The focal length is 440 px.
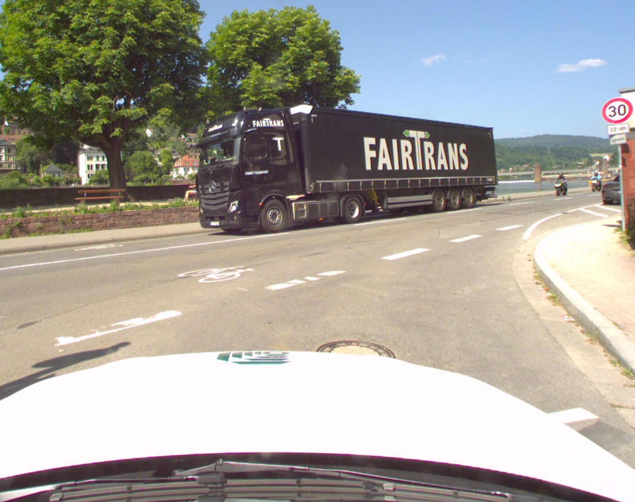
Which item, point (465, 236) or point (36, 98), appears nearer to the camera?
point (465, 236)

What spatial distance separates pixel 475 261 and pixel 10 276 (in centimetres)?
825

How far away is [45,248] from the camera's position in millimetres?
11538

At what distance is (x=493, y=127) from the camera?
23792mm

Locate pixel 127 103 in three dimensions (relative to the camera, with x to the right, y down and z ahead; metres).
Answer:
(-10.38, -7.84, 21.97)

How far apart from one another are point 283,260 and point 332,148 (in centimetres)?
768

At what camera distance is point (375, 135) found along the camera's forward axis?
55.2 ft

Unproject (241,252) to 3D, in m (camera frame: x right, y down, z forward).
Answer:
(-1.68, 0.04, 9.55)

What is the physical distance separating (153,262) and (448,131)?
16.3m

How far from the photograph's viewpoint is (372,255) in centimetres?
919

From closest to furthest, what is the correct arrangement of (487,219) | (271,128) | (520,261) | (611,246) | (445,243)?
(520,261)
(611,246)
(445,243)
(271,128)
(487,219)

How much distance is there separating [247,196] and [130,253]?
4.25 metres

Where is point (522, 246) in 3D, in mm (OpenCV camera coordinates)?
(4272, -178, 10342)

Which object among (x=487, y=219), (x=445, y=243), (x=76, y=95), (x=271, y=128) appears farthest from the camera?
(x=76, y=95)

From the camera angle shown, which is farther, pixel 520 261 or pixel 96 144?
pixel 96 144

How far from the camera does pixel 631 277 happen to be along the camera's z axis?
6328mm

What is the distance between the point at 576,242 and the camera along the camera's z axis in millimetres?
9978

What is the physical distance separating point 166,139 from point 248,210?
1022 centimetres

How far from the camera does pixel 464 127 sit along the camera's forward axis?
2161cm

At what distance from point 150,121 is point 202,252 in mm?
16307

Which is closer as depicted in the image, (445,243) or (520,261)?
(520,261)

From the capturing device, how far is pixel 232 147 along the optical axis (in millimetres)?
15069

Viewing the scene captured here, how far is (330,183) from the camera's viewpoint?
15155mm
